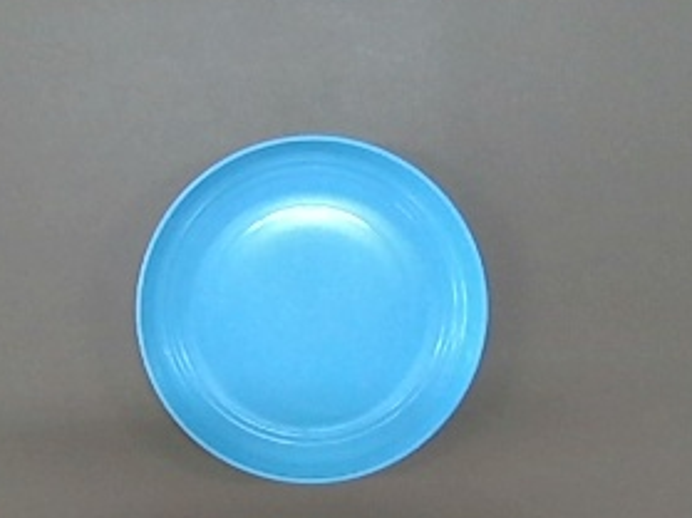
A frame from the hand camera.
[INFO] depth to the blue plate at (308, 308): 22.0 inches.
[INFO] lens-to-point (581, 268) distance: 22.7 inches.
[INFO] point-to-point distance the blue plate at (308, 308)–point (581, 268): 6.3 inches.
[INFO] point (333, 370) distance from viewpoint: 22.1 inches.
[INFO] point (333, 370) distance from point (633, 501): 7.9 inches.
[INFO] point (579, 301) distance to camera: 22.7 inches.
[INFO] point (256, 335) distance to camera: 21.9 inches.
[INFO] point (633, 501) depth from viewpoint: 23.1 inches.
